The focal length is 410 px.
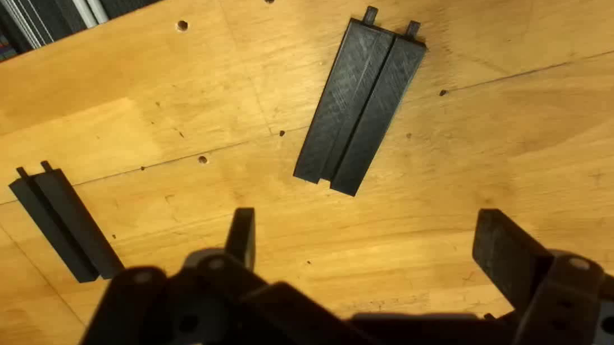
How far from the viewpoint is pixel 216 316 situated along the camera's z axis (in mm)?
115

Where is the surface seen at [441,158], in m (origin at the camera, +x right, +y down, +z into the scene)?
(0.124, -0.013, 0.387)

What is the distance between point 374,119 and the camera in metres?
0.357

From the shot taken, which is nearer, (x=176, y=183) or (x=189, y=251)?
(x=176, y=183)

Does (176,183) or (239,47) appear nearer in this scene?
(239,47)

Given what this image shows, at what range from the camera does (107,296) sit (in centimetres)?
9.6

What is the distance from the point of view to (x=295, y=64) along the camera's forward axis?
1.169ft

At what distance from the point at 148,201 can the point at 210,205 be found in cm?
7.3

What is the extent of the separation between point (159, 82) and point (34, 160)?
7.40 inches

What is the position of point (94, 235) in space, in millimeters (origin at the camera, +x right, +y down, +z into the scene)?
(-251, 75, 478)

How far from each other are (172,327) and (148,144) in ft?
1.108

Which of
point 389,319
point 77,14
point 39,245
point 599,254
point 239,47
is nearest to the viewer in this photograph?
point 389,319

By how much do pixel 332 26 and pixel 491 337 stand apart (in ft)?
0.957

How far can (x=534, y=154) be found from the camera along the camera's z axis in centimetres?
37.5

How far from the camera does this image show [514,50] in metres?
0.332

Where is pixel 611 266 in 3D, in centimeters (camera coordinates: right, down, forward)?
(30.3, 9.4, 42.7)

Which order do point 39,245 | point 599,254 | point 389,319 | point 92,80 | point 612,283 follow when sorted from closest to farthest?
1. point 389,319
2. point 612,283
3. point 92,80
4. point 599,254
5. point 39,245

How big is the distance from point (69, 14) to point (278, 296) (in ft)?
5.078

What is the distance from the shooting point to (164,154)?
1.375 ft

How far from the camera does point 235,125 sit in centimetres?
39.4

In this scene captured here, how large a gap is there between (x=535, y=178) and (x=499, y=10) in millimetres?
158

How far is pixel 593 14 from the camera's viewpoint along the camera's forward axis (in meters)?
0.313

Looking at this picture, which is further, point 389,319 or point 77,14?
point 77,14
